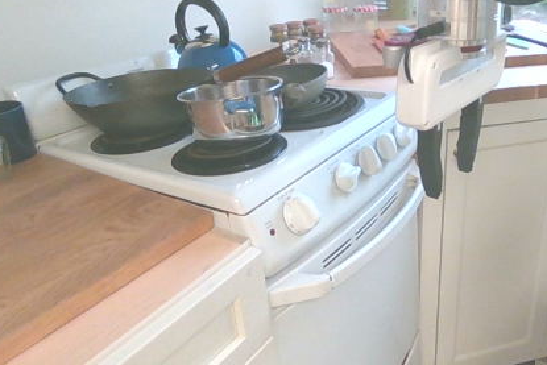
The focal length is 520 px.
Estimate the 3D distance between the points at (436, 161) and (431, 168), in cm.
1.3
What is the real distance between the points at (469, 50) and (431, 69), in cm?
6.9
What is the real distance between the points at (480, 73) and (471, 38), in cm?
7.8
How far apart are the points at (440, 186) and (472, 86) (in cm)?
11.7
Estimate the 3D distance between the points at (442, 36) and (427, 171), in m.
0.150
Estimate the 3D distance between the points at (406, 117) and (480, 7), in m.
0.130
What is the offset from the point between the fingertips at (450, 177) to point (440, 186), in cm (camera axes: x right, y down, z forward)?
-2.0, 0.7, -4.3
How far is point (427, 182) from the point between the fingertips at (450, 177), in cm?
5.1
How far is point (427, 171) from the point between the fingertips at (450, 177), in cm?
5.8
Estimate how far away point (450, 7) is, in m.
0.507
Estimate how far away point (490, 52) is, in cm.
60.3
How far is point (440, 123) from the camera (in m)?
0.545
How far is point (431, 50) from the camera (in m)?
0.490
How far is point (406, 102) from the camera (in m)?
0.504
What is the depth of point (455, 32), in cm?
51.5
